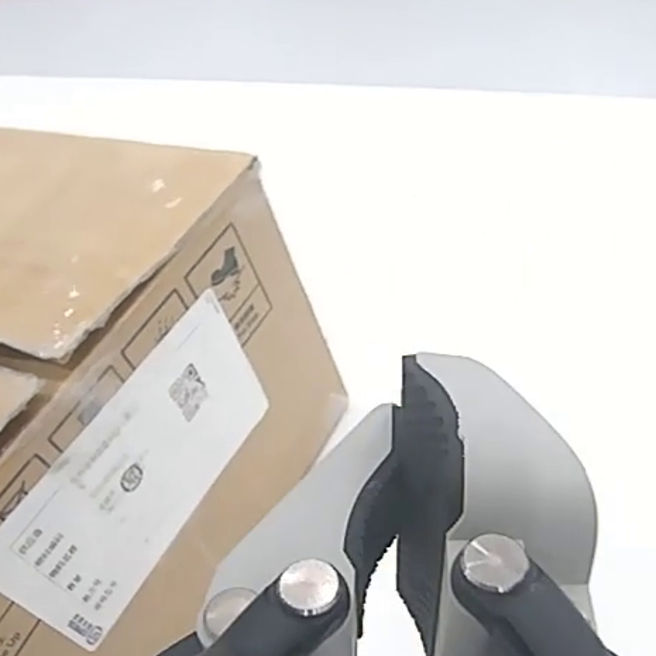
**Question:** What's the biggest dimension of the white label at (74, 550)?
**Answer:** 5.1 inches.

